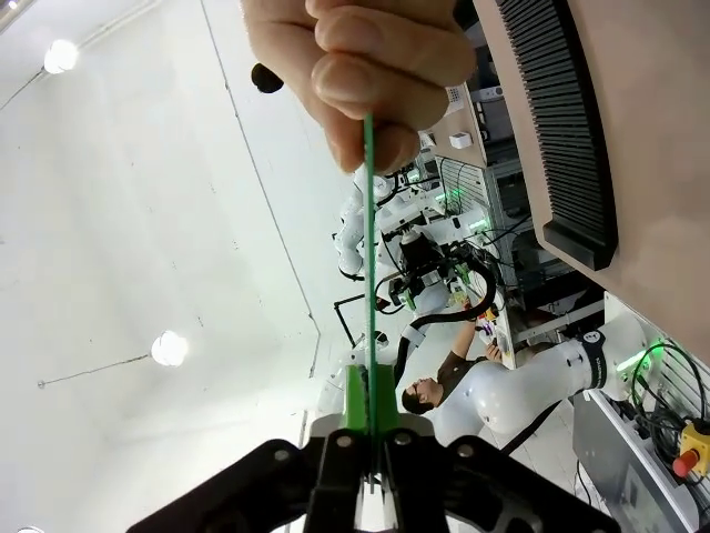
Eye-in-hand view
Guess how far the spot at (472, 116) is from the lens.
about 150 cm
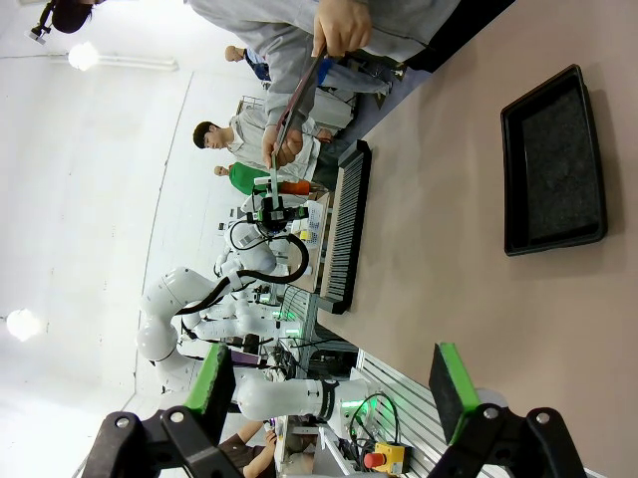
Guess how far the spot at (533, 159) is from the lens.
about 36 cm
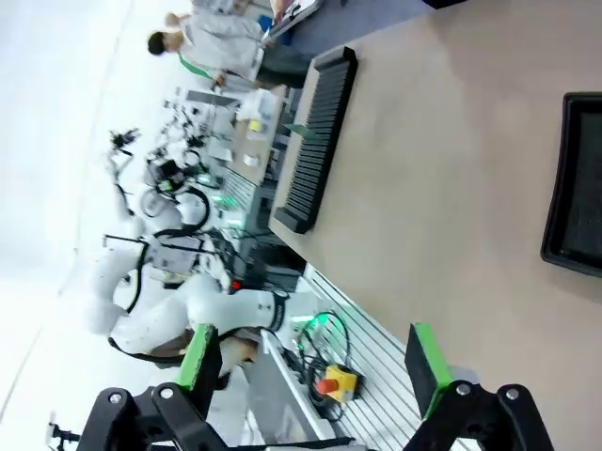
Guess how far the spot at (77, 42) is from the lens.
about 374 cm
